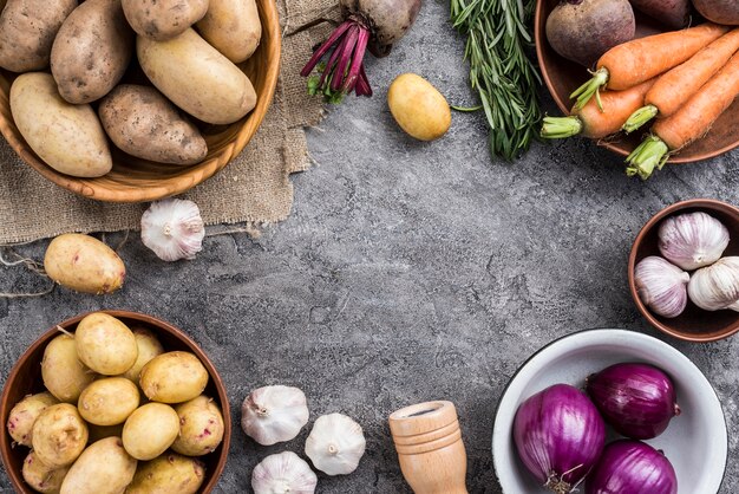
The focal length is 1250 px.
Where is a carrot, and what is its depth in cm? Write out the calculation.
Location: (645, 59)
Opposite edges: (570, 95), (726, 26)
Size in pixels = sqrt((726 - 570)^2 + (95 - 26)^2) = 171 px
Actual size ≈ 13.4 cm
Depth = focal length * actual size / size in pixels = 1250 * 13.4 / 171 = 98.0 cm
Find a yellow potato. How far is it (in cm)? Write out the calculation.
Location: (197, 77)
Opposite edges: (136, 39), (250, 110)
Size in pixels = sqrt((250 - 136)^2 + (110 - 39)^2) = 134 px
Actual size ≈ 9.9 cm
Depth = focal length * actual size / size in pixels = 1250 * 9.9 / 134 = 92.4 cm
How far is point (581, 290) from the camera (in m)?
1.04
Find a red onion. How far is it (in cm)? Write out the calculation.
Location: (634, 398)
Opposite edges: (588, 378), (673, 416)
Size in pixels = sqrt((673 - 588)^2 + (416 - 378)^2) = 93 px
Actual size ≈ 7.1 cm
Depth = focal length * actual size / size in pixels = 1250 * 7.1 / 93 = 95.4 cm
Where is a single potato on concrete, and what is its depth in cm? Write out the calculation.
Location: (418, 108)
Opposite edges: (396, 78), (442, 135)
Size in pixels = sqrt((442 - 396)^2 + (135 - 78)^2) = 73 px
Actual size ≈ 5.9 cm
Depth = focal length * actual size / size in pixels = 1250 * 5.9 / 73 = 101.0 cm
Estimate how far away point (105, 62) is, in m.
0.92
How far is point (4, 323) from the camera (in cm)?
102.7
